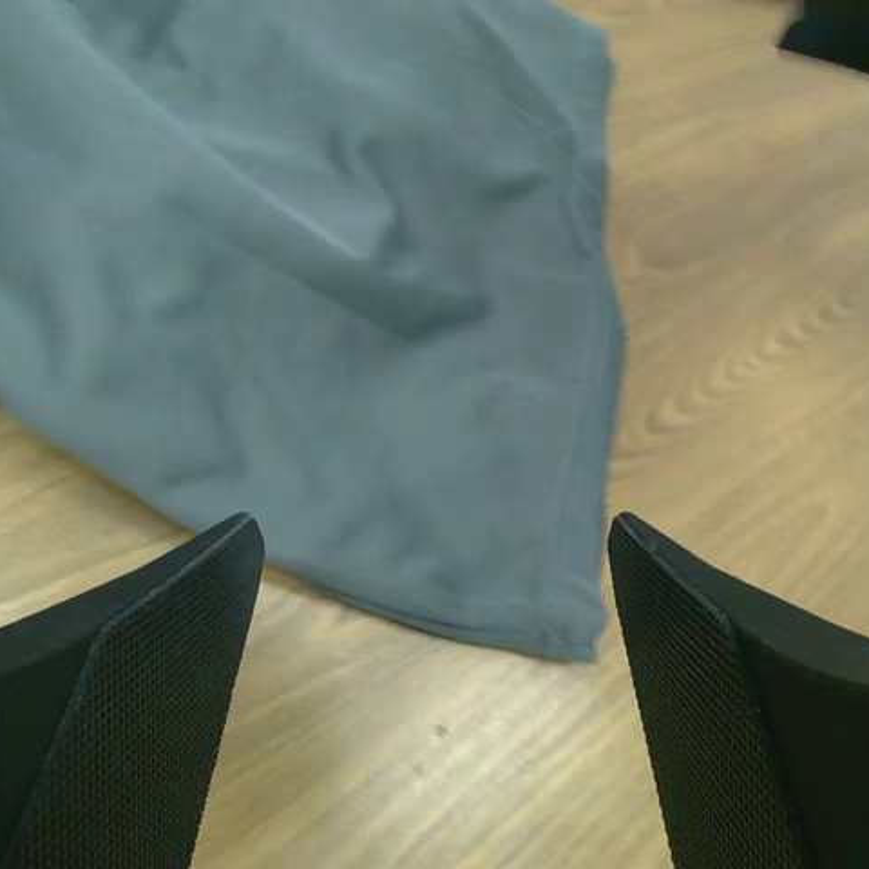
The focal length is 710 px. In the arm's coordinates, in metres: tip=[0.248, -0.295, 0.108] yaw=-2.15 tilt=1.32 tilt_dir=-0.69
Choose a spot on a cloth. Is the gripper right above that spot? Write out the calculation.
Cloth: at (265, 252)
Spot straight below the gripper: (329, 610)
Offset right in the picture ≈ -0.036 m
Offset up in the picture ≈ 0.110 m
Picture right, in the arm's axes = (cos(yaw), sin(yaw)) = (cos(-2.15), sin(-2.15)) = (-0.547, -0.837)
Picture up, in the arm's axes = (-sin(yaw), cos(yaw)) = (0.837, -0.547)
Move = offset right × picture right + offset up × picture up = -0.036 × (-0.547, -0.837) + 0.110 × (0.837, -0.547) = (0.112, -0.030) m
New position = tip + move = (0.248, -0.295) + (0.112, -0.030) = (0.360, -0.325) m
Length of the move = √(0.112² + (-0.030)²) = 0.116 m
Lined up (within 0.02 m)? 0.116 ≥ 0.02, so no
